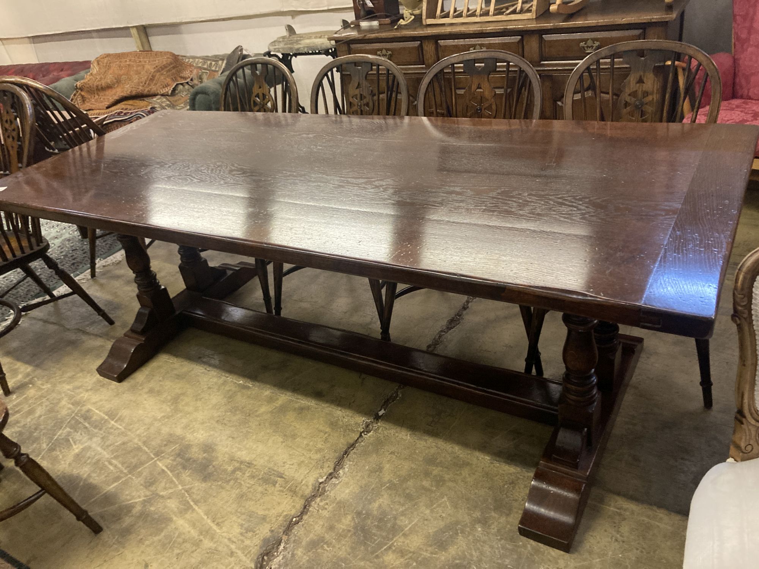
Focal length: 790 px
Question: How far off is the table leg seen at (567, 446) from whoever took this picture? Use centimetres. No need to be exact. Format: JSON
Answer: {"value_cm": 219}

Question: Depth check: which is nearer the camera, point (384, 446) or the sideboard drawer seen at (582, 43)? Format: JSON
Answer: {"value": "point (384, 446)"}

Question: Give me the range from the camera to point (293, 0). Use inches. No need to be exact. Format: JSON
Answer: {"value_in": 186}

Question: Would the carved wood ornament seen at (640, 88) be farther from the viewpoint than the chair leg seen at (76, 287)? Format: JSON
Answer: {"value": false}

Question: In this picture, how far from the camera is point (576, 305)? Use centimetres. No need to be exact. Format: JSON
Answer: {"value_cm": 173}

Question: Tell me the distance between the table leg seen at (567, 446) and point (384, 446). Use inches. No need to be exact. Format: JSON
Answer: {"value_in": 22}

